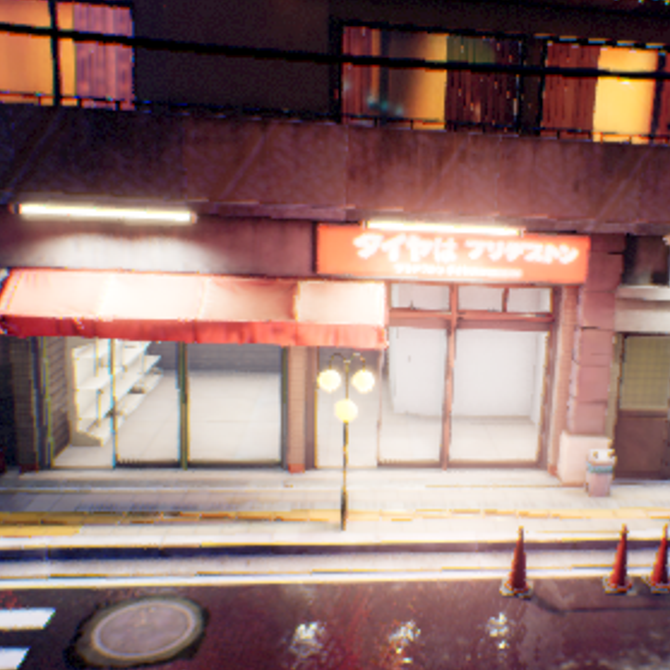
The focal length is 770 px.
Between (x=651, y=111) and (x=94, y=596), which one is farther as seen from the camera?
(x=651, y=111)

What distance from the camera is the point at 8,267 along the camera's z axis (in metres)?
11.7

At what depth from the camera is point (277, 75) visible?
438 inches

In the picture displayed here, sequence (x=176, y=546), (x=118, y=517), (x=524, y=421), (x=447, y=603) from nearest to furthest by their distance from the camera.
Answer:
(x=447, y=603)
(x=176, y=546)
(x=118, y=517)
(x=524, y=421)

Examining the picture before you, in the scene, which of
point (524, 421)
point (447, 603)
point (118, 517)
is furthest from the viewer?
point (524, 421)

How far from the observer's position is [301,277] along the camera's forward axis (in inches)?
455

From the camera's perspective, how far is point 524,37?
10987 millimetres

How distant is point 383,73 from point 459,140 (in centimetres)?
240

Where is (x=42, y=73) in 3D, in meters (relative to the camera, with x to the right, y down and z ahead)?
(-3.98, -3.69, 11.69)

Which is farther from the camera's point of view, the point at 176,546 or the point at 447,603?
the point at 176,546

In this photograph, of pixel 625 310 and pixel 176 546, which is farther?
pixel 625 310

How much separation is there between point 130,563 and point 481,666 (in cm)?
475

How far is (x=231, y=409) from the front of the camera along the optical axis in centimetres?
1579

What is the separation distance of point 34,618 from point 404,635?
4.12m

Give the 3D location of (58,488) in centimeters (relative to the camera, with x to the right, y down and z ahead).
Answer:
(-392, 226, 1217)

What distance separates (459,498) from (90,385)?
21.5ft

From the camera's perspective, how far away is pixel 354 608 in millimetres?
9210

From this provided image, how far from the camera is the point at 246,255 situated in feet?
37.6

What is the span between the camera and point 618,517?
1088 cm

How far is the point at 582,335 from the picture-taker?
11.4m

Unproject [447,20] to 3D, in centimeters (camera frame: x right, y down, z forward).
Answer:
(168, -450, 1086)

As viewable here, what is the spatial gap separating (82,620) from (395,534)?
3874 mm

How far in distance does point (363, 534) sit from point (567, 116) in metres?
6.93
